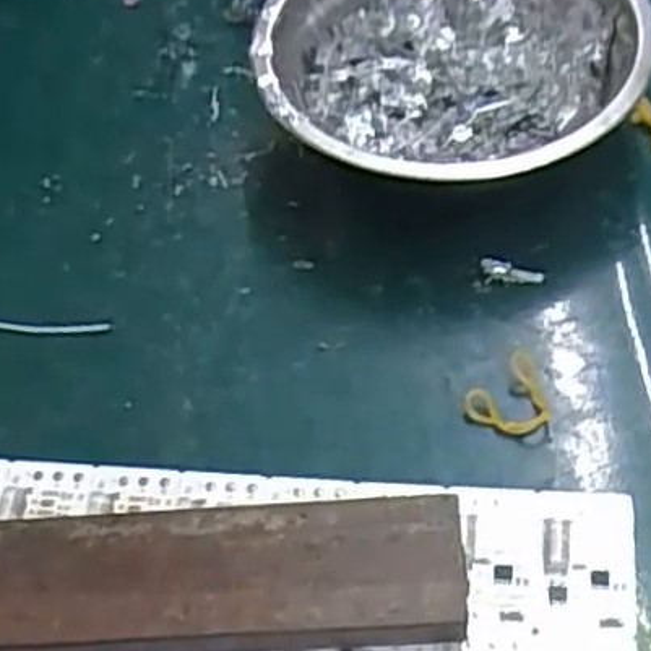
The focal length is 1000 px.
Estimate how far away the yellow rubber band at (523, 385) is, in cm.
29.5
